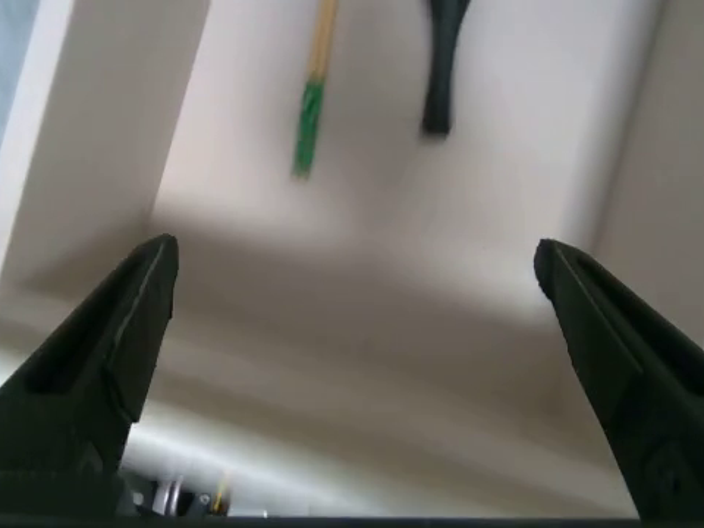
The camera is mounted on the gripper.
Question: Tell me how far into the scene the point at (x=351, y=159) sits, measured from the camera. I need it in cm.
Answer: 36.8 cm

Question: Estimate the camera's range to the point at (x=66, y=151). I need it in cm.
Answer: 25.4 cm

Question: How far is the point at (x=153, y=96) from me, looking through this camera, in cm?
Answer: 32.1 cm

